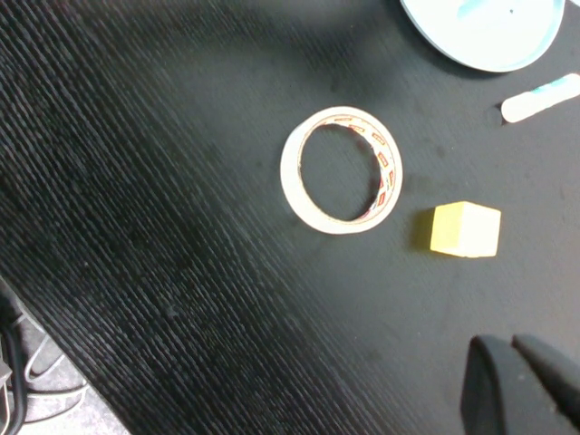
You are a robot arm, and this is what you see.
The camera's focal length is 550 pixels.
Q1. ok so the cube seen at [464, 229] and the glue stick seen at [543, 99], which one is further away from the camera in this shot
A1. The glue stick.

Q2. ok so the tape roll seen at [340, 169] and the point at [35, 122], which one is further away from the camera in this shot
A2. The tape roll seen at [340, 169].

Q3. ok so the point at [67, 139] and the point at [314, 322], which one is further away from the camera in this shot
A3. The point at [314, 322].

Q4. ok so the point at [509, 257] and the point at [174, 363], which one is further away from the camera in this shot
A4. The point at [509, 257].

Q5. ok so the point at [462, 164] and the point at [230, 14], which one is further away from the camera in this shot
A5. The point at [462, 164].

Q6. Next, the distance between the point at [509, 257] and the cube seen at [464, 229]. Answer in mm.
A6. 98 millimeters.

